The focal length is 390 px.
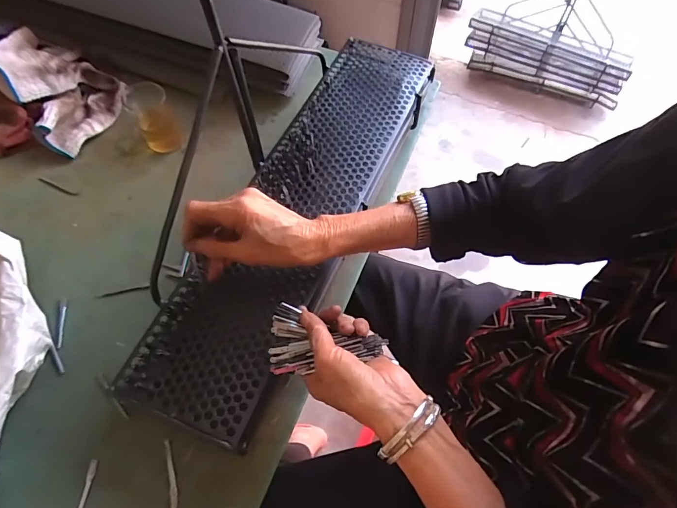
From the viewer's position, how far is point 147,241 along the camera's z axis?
0.536 m

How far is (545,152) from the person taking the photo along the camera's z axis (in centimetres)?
150.6

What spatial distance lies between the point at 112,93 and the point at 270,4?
29.6cm

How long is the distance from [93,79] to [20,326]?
0.436 meters

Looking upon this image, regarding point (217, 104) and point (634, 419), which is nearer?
point (634, 419)

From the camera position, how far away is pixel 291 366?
1.159 ft

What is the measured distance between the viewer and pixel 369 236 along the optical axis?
39.6 centimetres

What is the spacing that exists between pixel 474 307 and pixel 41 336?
0.510 m

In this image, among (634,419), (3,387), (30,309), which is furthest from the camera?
(30,309)

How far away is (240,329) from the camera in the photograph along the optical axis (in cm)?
40.7

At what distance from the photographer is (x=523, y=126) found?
1.469 meters

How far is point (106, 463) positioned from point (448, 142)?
4.581 ft

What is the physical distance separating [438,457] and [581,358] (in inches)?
5.07

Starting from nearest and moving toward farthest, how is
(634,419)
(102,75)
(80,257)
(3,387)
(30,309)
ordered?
(634,419)
(3,387)
(30,309)
(80,257)
(102,75)

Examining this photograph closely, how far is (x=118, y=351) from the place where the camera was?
1.559 ft

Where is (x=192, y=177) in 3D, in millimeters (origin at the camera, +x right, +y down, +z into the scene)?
(-218, -114, 615)

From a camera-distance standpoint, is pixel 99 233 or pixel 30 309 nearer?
pixel 30 309

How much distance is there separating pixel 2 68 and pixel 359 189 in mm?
540

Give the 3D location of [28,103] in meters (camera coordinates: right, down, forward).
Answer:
(-0.453, -0.220, 0.623)

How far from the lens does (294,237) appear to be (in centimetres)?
36.8

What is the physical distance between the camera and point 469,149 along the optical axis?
4.803 feet

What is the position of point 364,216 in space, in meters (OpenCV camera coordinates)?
(0.029, -0.038, 0.400)

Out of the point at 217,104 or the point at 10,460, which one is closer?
the point at 10,460
